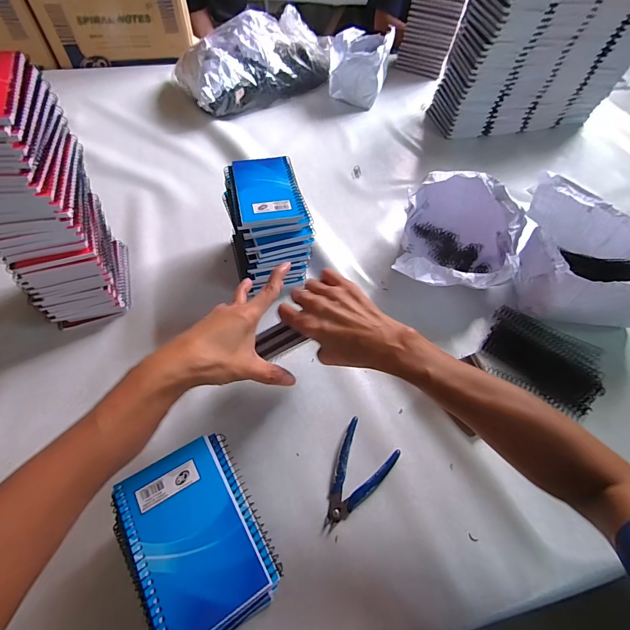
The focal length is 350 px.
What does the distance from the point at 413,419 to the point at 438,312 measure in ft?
0.660

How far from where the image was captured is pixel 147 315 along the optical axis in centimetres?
51.4

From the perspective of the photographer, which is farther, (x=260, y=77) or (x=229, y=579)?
(x=260, y=77)

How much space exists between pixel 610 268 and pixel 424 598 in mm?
573

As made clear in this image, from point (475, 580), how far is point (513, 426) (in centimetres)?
19.3

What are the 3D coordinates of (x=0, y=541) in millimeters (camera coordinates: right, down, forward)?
(-166, 119, 182)

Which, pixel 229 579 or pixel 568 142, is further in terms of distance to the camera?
pixel 568 142

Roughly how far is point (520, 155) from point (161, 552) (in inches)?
41.37

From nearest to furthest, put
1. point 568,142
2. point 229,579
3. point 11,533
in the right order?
point 11,533 < point 229,579 < point 568,142

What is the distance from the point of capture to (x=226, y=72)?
76.8cm

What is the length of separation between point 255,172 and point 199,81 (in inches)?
18.27

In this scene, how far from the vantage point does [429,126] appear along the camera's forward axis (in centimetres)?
86.7

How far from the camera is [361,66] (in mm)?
811

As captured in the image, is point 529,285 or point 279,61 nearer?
point 529,285

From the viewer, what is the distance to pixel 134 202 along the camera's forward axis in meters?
0.653

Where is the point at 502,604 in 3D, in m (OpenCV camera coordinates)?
(0.191, 0.295, 0.351)

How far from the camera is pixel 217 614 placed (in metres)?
0.253

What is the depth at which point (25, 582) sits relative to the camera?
0.623 ft

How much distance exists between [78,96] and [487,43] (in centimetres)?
94.7

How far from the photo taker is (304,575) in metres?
0.358

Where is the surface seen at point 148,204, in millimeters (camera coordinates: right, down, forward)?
(-316, -209, 654)

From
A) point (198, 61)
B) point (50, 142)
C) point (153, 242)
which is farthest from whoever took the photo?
point (198, 61)

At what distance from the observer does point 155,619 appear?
0.811 feet
